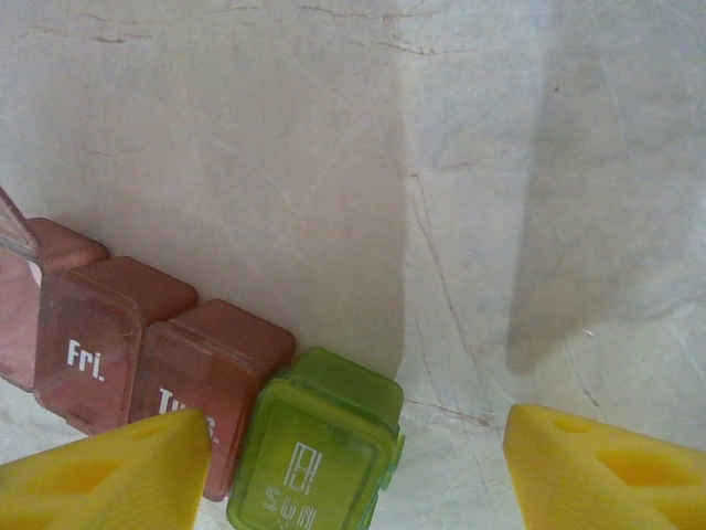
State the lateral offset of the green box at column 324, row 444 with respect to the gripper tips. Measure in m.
left: 0.006 meters
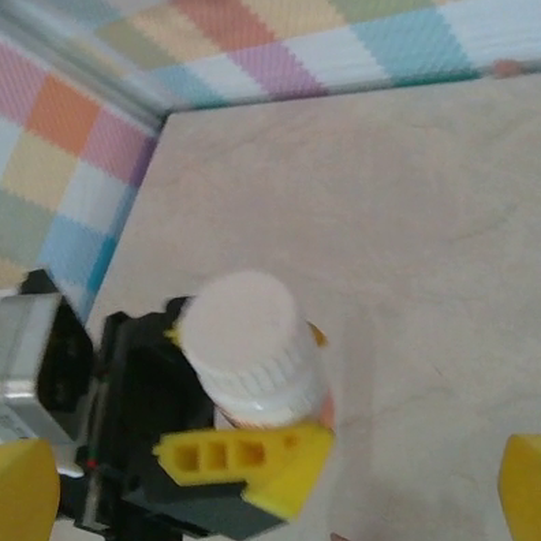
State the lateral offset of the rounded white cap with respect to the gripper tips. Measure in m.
left: 0.008 meters
